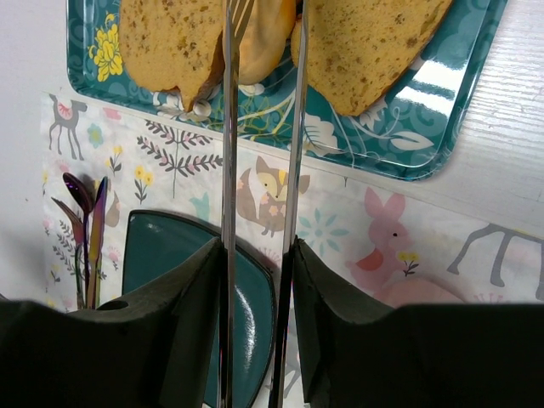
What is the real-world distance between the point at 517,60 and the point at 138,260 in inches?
13.67

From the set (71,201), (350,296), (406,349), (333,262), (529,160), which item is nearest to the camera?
(406,349)

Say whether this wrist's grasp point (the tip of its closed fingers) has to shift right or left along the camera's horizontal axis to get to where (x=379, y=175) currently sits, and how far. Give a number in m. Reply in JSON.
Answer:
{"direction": "right", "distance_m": 0.078}

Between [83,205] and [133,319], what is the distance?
39.4 centimetres

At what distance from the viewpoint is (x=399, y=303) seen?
24.2cm

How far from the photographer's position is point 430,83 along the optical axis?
20.5 centimetres

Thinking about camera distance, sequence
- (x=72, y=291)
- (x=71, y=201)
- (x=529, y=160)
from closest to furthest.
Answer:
1. (x=529, y=160)
2. (x=71, y=201)
3. (x=72, y=291)

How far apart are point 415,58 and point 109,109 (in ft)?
0.993

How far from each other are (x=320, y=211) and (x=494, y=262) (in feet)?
0.392

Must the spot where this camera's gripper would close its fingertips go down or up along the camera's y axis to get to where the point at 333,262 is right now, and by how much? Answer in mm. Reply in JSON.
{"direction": "down", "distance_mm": 25}

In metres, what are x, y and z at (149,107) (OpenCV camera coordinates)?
(-0.115, -0.095, 0.310)

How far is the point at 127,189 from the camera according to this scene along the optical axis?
362mm

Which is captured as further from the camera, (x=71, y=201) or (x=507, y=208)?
(x=71, y=201)

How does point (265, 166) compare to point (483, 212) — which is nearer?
point (483, 212)

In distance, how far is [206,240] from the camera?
293 millimetres

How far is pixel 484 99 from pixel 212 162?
20.9cm

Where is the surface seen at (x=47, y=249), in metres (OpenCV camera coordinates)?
(-0.320, 0.058, 0.468)

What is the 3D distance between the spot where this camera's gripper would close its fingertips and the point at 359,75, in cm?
12.5

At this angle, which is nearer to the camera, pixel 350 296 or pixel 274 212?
pixel 350 296

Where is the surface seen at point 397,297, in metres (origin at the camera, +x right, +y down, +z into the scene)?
(0.091, 0.065, 0.242)

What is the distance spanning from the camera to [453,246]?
21.9 centimetres

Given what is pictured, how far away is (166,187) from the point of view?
1.091 ft

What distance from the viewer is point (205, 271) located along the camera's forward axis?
10.7 centimetres

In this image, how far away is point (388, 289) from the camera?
0.800 feet

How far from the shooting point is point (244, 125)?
27.4 centimetres

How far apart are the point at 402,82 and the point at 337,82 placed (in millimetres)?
43

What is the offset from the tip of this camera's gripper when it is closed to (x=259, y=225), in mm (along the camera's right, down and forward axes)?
(-5, -2, 138)
